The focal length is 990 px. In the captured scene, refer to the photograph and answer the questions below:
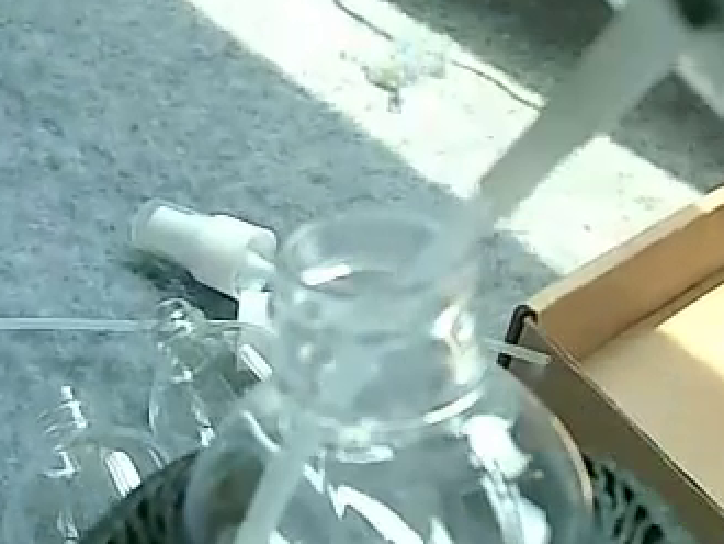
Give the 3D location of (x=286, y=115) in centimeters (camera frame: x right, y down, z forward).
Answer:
(-2.8, -5.9, 37.3)

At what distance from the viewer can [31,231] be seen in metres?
0.316

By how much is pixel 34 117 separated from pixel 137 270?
3.31 inches

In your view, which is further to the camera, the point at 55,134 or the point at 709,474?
the point at 55,134

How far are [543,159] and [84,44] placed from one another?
330mm

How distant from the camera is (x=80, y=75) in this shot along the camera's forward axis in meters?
0.375

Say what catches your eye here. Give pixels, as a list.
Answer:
- clear bottle [365,310]

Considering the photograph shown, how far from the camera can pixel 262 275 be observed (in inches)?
11.64

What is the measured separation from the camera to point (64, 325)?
29.0 cm

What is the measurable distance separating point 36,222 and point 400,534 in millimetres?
245

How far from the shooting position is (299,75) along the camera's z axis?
1.290 ft

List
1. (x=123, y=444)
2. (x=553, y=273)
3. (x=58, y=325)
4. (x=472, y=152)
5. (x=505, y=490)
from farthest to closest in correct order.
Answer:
(x=472, y=152) → (x=553, y=273) → (x=58, y=325) → (x=123, y=444) → (x=505, y=490)

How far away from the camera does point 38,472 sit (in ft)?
0.841

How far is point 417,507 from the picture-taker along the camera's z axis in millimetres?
102

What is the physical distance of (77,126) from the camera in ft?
1.164

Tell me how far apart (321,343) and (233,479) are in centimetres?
2.1

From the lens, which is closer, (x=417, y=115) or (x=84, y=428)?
(x=84, y=428)

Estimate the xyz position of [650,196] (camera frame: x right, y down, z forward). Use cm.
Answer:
(10.8, -2.8, 36.5)
